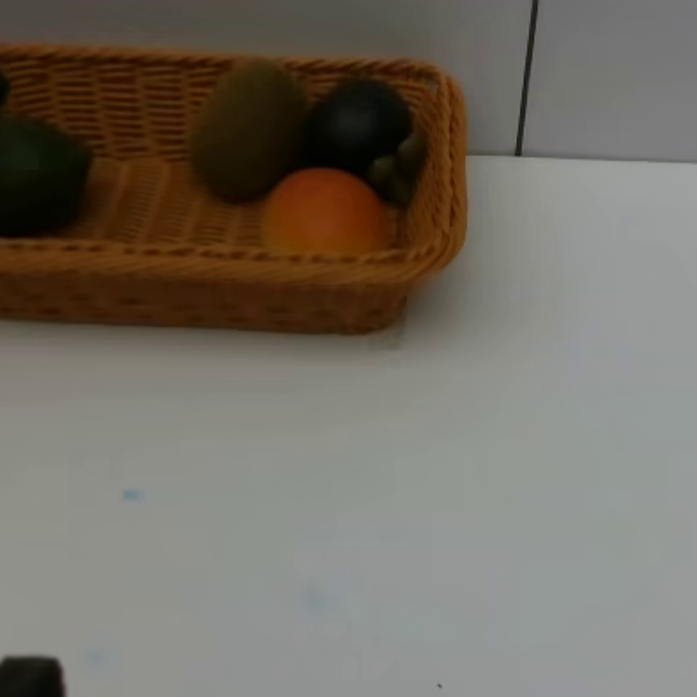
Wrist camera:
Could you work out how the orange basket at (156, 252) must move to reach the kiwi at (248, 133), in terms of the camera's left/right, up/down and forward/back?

right by 3.2 cm, up by 9.0 cm, forward by 10.5 cm

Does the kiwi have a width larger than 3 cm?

yes

